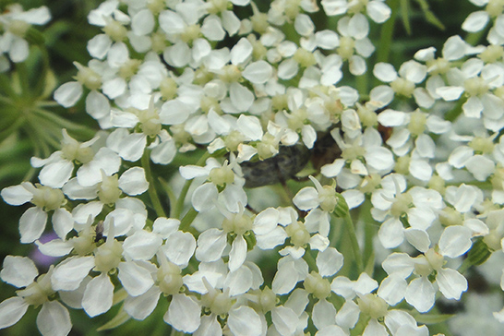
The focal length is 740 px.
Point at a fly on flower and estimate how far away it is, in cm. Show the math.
Position in the image: (290, 162)
Edges: (245, 177), (337, 144)
Size in pixels = √((337 − 245)² + (177 − 144)²) = 98 px
Physical size ≈ 1.0 cm
Distance from the camera = focal length × physical size ÷ size in pixels = 740 × 1.0 ÷ 98 = 7.6 cm
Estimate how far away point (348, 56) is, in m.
0.08
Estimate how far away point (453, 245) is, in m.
0.07
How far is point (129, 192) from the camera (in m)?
0.07
